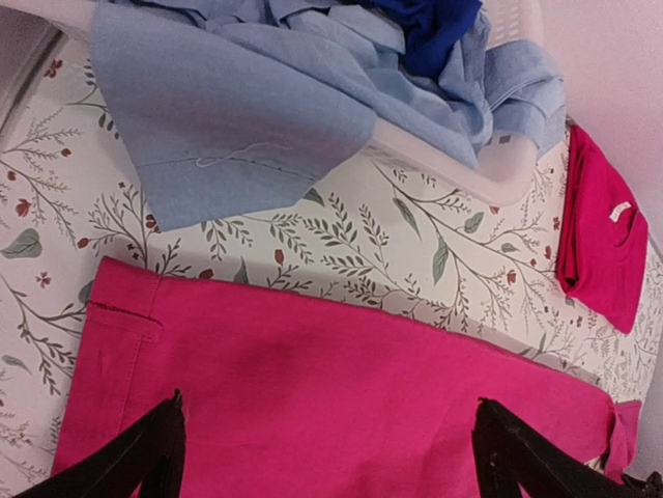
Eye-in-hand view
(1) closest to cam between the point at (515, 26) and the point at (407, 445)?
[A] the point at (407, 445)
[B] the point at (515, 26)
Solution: B
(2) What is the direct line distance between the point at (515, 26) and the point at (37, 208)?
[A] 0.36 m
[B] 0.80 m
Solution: A
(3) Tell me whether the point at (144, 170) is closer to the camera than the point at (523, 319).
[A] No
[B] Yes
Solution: B
